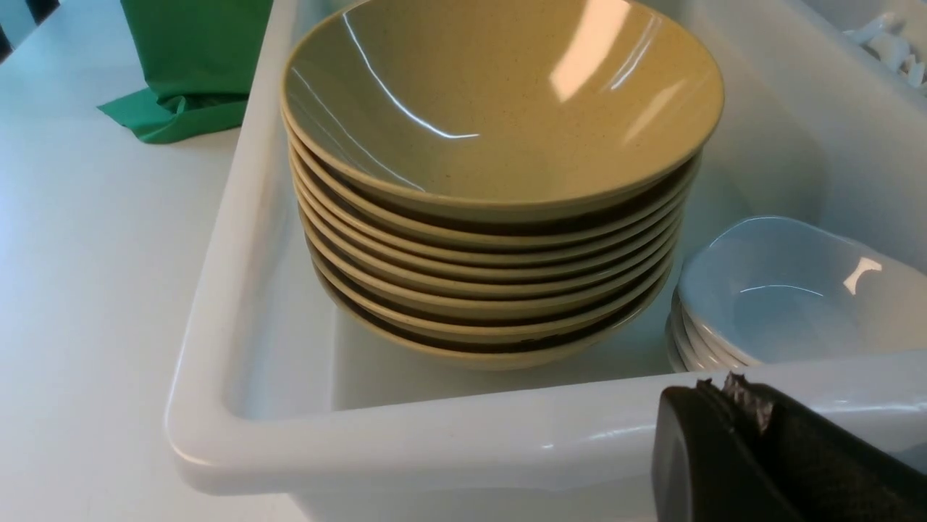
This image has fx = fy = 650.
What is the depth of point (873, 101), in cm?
39.9
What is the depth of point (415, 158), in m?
0.396
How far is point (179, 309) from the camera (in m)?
0.495
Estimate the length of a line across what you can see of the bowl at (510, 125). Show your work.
True span: about 20.6 cm
Opposite edges: (283, 112), (720, 112)
Span in pixels = 720 - 283 = 437 px
